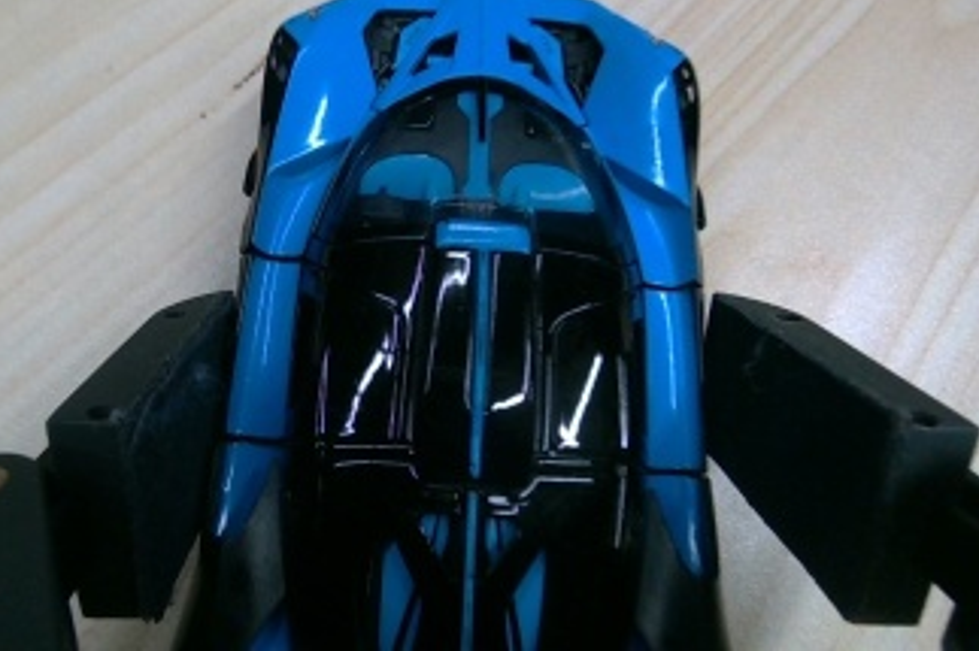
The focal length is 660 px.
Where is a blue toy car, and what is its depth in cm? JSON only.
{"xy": [462, 501], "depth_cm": 7.4}
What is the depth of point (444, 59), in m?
0.089
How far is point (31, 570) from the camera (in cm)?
5.0
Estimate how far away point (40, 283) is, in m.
0.116
